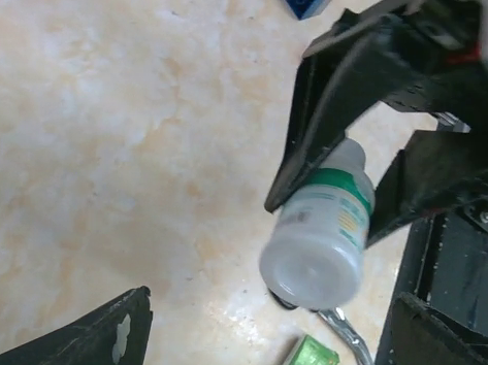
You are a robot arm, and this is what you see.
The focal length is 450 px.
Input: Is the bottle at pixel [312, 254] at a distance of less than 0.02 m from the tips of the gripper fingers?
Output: no
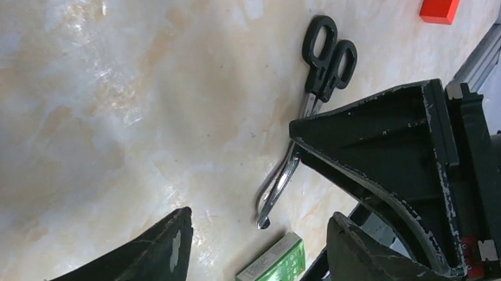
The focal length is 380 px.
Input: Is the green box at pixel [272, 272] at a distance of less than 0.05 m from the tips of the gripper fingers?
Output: no
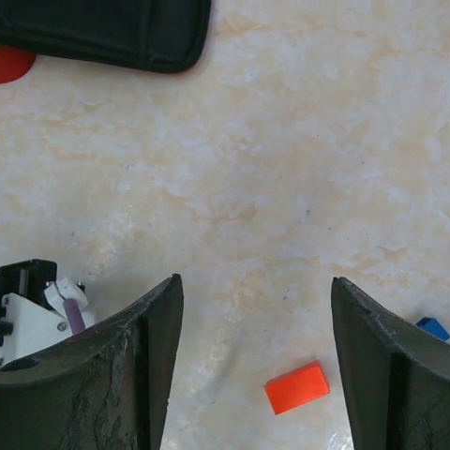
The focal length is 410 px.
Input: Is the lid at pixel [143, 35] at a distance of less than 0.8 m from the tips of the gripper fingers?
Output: yes
